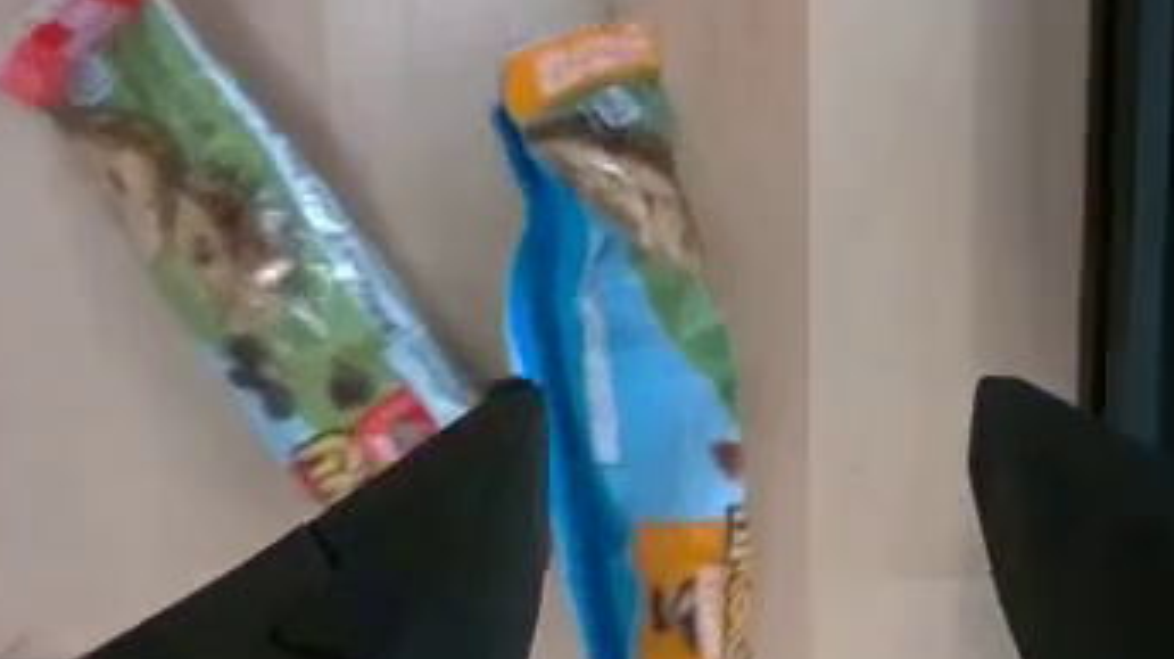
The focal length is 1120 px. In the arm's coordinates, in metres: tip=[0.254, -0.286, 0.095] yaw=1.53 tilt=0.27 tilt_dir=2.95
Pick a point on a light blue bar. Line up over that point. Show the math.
Light blue bar: at (633, 428)
Spot straight below the gripper: (719, 309)
Offset right in the image ~ -0.015 m
Offset up in the image ~ -0.021 m
Image right, in the arm's axes = (cos(yaw), sin(yaw)) = (cos(1.53), sin(1.53)) = (0.041, 0.999)
Image up, in the arm's axes = (-sin(yaw), cos(yaw)) = (-0.999, 0.041)
Move = offset right * image right + offset up * image up = -0.015 * (0.041, 0.999) + (-0.021) * (-0.999, 0.041) = (0.020, -0.016) m
Target = tip + move = (0.254, -0.286) + (0.020, -0.016) = (0.274, -0.302) m
Distance to move = sqrt(0.020**2 + (-0.016)**2) = 0.026 m
Lined up before moving (within 0.02 m)? 0.026 >= 0.02, so no
